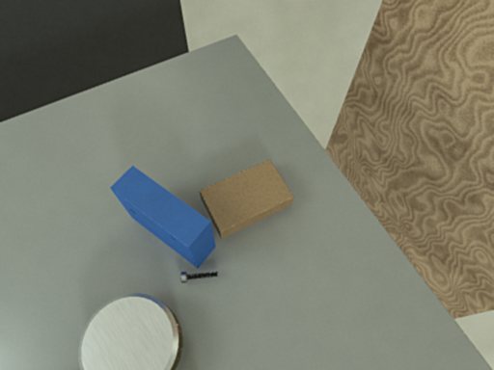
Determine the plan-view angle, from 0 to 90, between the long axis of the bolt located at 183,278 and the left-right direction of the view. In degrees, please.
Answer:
6
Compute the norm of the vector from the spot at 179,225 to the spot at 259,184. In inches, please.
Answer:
4.4
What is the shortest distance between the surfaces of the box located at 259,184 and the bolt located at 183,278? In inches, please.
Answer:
1.4
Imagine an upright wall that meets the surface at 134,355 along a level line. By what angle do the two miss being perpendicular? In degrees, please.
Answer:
0
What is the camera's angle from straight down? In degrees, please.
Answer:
27
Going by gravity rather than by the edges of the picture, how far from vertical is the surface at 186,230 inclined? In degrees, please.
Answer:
90
